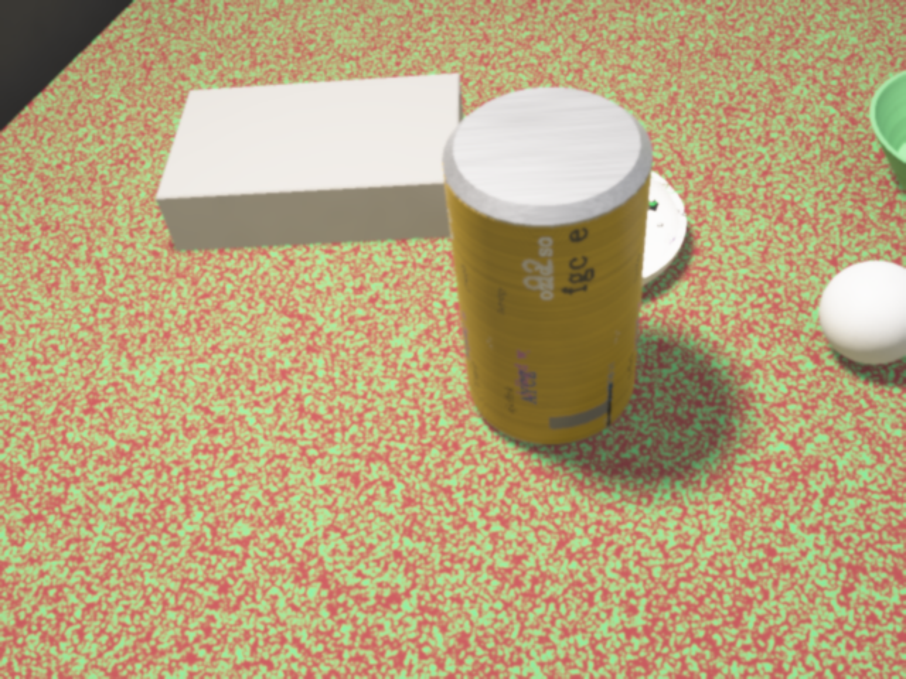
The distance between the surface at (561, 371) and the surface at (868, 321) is 12 cm.
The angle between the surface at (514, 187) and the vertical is 90°.
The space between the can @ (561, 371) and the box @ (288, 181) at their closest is 6 cm.
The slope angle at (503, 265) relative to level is 90°.
